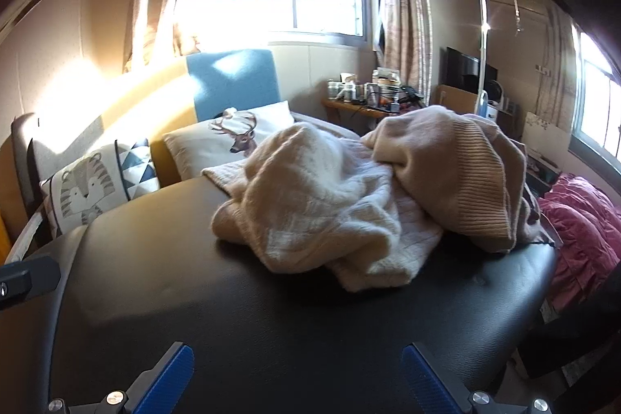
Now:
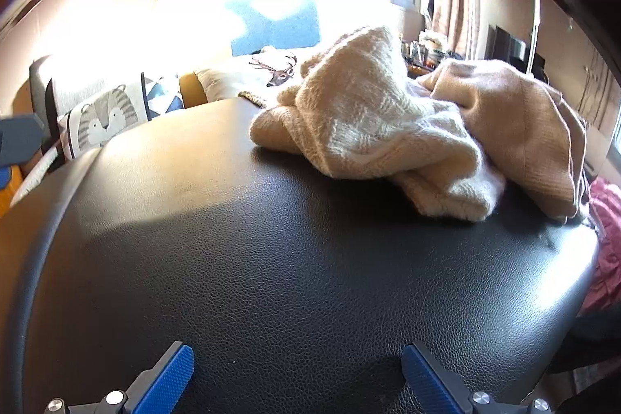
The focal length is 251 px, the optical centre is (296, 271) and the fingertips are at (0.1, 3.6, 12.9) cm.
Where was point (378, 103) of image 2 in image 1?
[304, 208]
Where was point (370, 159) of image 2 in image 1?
[300, 258]
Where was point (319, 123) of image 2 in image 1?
[259, 233]
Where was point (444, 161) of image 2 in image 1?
[361, 249]
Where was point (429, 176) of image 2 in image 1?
[352, 261]
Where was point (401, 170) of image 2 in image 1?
[326, 262]
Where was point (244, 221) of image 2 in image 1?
[211, 316]
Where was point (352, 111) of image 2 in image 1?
[283, 219]
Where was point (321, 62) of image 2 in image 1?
[257, 175]
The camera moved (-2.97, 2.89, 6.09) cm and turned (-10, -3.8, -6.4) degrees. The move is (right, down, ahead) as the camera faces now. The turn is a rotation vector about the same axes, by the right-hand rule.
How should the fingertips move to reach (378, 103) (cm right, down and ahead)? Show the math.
Same point in image 1: (304, 208)
Lens distortion: too large to triangulate
Depth ≈ 14.2 cm
Right of the camera ≈ 5.9 cm
Down from the camera ≈ -12.0 cm
From the fingertips = (right, down, depth) - fingertips = (5.9, -12.0, 14.2) - (0.1, 3.6, 12.9) = (5.8, -15.6, 1.3) cm
Between the fingers? no
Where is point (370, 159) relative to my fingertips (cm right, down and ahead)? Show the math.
Same point in image 1: (300, 258)
Lens distortion: too large to triangulate
Depth ≈ 15.7 cm
Right of the camera ≈ 5.2 cm
Down from the camera ≈ -7.8 cm
From the fingertips = (right, down, depth) - fingertips = (5.2, -7.8, 15.7) - (0.1, 3.6, 12.9) = (5.1, -11.4, 2.8) cm
Between the fingers? no
